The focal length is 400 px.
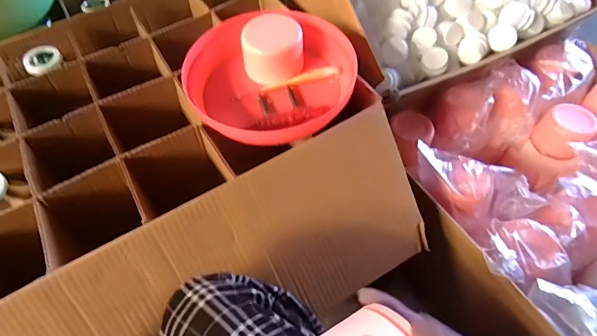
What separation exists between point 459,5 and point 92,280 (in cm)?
72.4

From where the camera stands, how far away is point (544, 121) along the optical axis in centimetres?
78.0

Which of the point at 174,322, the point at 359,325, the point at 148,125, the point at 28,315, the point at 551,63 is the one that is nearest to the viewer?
the point at 359,325

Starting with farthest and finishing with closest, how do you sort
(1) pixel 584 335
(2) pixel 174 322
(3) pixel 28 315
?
(1) pixel 584 335 → (3) pixel 28 315 → (2) pixel 174 322

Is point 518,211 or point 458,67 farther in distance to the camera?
point 458,67

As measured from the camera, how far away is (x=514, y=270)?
56.8 centimetres

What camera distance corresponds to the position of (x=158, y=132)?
632 millimetres

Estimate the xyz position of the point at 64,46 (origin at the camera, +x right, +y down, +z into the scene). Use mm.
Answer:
(-415, -215, 681)

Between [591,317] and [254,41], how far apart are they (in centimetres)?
54.2

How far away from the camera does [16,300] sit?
0.40 m

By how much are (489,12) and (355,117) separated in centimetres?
40.8

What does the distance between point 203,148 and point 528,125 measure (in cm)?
63.1

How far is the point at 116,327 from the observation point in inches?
17.39

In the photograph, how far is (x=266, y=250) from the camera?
49.9 cm

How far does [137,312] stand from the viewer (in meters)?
0.45

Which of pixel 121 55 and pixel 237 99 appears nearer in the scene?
pixel 237 99

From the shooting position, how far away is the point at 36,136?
0.54 m

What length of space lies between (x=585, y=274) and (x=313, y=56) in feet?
1.80

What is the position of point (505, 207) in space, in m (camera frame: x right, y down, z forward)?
(0.335, 0.065, 0.671)

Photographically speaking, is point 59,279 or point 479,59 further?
point 479,59

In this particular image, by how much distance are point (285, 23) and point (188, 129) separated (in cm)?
19.5

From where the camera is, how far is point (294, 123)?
0.52 metres

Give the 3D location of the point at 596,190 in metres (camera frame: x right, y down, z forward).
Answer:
(0.469, 0.036, 0.660)
